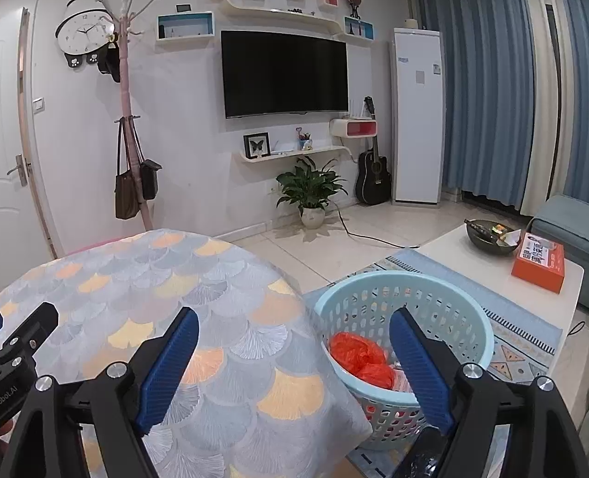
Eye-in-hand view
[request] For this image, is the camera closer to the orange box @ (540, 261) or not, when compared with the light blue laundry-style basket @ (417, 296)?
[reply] no
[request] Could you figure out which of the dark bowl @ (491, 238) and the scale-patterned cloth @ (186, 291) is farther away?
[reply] dark bowl
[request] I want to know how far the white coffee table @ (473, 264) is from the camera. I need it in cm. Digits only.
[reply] 91.3
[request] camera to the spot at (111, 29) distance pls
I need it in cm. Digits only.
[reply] 108.1
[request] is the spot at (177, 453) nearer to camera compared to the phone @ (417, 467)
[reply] yes
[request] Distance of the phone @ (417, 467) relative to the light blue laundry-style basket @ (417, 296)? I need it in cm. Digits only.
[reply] 32.0
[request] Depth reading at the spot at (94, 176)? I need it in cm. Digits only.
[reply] 140.5
